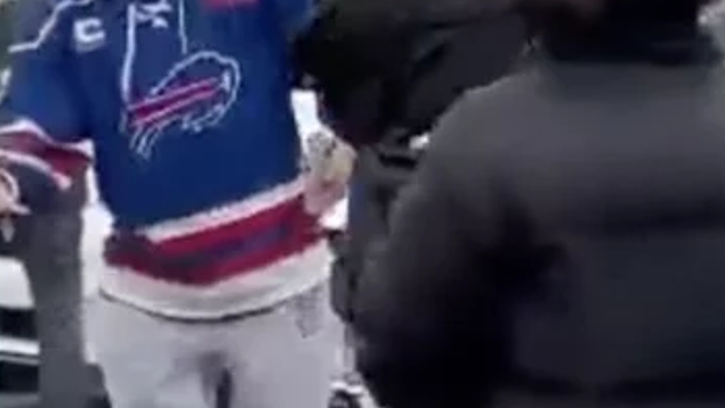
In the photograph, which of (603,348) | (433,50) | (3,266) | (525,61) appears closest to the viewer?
(603,348)

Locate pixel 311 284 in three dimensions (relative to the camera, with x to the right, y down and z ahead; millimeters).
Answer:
(-93, 149, 6311)

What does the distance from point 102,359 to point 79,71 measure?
548 millimetres

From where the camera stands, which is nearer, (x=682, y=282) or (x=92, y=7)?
(x=682, y=282)

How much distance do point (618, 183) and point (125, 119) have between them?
2236 millimetres

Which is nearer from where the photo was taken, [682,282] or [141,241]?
[682,282]

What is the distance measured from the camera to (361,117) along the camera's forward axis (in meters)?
5.97

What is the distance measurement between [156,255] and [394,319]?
205 centimetres

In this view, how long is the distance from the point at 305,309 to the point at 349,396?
2.60 feet

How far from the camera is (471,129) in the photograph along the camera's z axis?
409 cm

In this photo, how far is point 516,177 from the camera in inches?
158

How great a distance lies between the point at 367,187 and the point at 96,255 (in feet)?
6.22

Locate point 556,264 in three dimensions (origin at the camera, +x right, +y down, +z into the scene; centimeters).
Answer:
(23, 7, 403)

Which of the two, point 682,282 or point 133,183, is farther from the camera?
point 133,183

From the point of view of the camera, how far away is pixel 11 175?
6.14 m

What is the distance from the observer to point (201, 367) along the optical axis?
6248 millimetres

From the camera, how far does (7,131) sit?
20.3ft

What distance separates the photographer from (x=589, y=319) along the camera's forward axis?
4.02 meters

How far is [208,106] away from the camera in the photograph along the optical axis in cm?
612

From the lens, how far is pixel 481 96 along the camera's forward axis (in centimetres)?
416

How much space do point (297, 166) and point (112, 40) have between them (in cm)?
41

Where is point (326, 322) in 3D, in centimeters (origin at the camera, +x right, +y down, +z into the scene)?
(-7, 22, 637)

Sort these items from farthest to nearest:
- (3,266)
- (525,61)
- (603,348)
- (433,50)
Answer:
(3,266) > (433,50) > (525,61) > (603,348)
